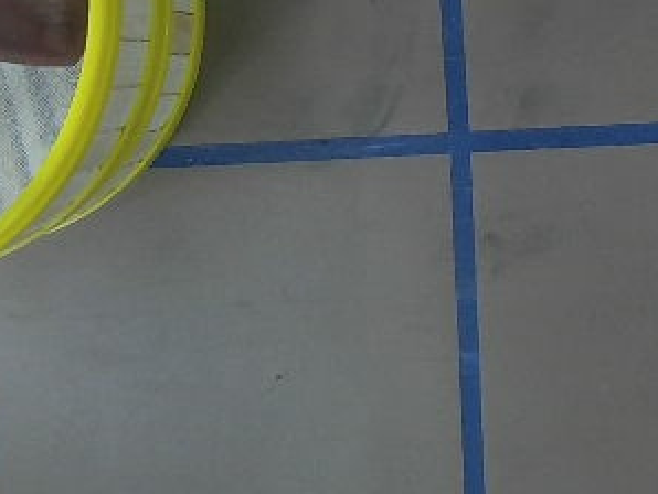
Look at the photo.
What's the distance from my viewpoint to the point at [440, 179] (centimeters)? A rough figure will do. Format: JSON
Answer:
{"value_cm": 47}
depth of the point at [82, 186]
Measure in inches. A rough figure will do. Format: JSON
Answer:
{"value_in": 16}
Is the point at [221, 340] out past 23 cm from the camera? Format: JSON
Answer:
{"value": true}
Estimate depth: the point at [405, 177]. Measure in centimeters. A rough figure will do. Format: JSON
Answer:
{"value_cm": 48}
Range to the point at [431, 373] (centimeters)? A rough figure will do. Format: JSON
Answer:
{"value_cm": 49}
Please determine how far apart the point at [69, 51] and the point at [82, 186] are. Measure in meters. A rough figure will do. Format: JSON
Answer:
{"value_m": 0.05}
